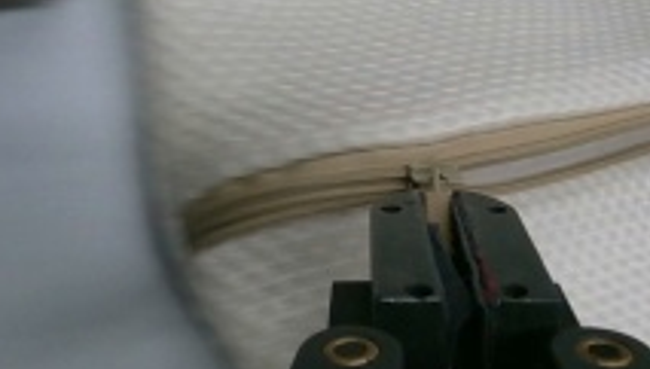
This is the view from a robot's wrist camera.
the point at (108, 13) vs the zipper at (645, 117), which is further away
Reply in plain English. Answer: Looks like the zipper at (645, 117).
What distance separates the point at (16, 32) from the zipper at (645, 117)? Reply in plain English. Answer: 13.7 cm
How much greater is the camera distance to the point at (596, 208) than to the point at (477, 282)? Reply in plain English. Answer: 5.8 cm.
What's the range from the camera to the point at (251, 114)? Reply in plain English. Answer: About 10.9 cm from the camera.
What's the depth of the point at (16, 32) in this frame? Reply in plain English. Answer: Looks like 12.5 cm.
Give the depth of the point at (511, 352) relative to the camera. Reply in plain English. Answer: 7.3 cm or so.
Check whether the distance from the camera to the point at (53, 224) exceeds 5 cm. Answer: Yes
